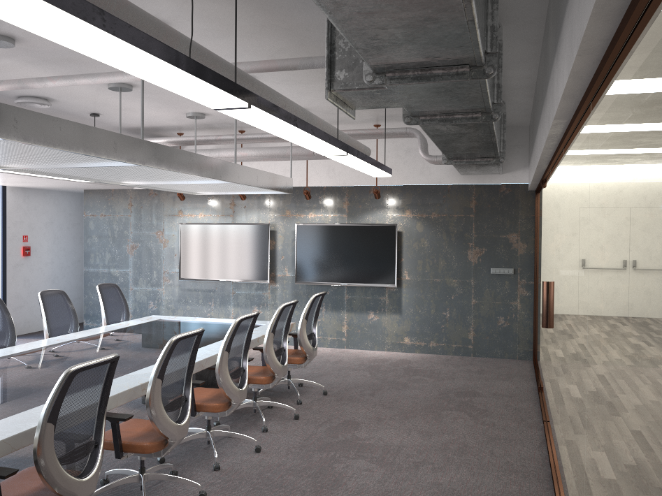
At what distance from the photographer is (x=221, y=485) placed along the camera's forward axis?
4.41 m

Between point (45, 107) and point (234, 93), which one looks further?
point (45, 107)

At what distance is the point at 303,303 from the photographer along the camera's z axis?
32.3 ft

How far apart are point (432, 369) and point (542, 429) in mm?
2578

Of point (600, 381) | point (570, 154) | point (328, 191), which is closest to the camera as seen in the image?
point (600, 381)

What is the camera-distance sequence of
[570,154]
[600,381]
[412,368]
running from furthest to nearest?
[412,368] > [570,154] > [600,381]

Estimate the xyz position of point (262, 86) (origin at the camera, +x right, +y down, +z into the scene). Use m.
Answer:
(-0.50, -1.19, 4.55)

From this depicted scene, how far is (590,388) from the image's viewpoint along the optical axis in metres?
2.69

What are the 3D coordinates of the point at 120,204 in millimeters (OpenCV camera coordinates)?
(-3653, -758, 10763)

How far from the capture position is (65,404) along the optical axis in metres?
3.09

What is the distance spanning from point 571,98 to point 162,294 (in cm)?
876

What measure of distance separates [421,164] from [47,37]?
757 centimetres

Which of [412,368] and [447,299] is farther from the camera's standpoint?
[447,299]

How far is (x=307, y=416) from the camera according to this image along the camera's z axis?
6.10 metres

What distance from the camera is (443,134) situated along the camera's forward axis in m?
5.44

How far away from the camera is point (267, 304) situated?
10022 millimetres

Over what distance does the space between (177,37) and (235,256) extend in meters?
6.79

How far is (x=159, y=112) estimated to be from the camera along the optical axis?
806 centimetres

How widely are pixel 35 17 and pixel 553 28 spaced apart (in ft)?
9.23

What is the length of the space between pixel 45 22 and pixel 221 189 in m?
5.51

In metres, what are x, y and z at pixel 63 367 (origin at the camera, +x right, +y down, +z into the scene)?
(-2.06, 0.92, 4.79)

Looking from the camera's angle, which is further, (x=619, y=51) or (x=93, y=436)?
(x=93, y=436)

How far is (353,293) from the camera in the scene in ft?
31.5
